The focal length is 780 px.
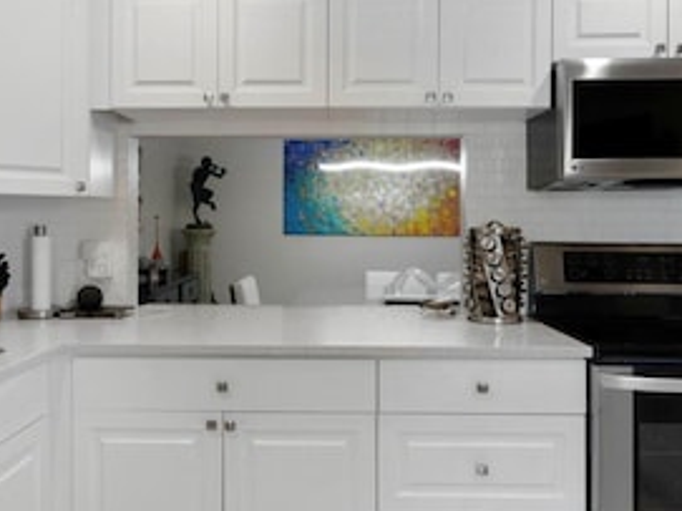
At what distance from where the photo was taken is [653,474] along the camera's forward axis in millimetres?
2319

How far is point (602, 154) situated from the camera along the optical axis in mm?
2609

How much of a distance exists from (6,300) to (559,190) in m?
2.17

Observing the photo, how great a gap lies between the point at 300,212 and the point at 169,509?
3.87 ft

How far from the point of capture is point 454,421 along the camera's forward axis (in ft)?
7.76

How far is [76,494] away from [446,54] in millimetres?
1877

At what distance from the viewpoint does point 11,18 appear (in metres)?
2.46

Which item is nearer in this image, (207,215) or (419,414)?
(419,414)

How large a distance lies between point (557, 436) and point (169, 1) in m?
1.93

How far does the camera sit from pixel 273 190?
9.78 ft

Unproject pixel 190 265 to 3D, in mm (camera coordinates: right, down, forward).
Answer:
(-602, 37, 3059)

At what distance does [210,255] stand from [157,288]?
27 cm

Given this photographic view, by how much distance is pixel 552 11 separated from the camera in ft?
8.86

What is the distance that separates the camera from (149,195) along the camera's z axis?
306 cm

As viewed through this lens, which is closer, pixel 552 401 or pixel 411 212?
pixel 552 401

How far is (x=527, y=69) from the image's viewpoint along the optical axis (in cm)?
271

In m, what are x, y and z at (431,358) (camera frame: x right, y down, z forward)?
(0.26, 0.30, 2.34)

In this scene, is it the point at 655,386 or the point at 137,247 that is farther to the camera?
the point at 137,247

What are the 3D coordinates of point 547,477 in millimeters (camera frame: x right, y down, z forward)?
(606, 654, 2370)

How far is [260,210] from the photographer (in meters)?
3.00

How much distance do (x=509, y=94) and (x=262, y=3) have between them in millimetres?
914
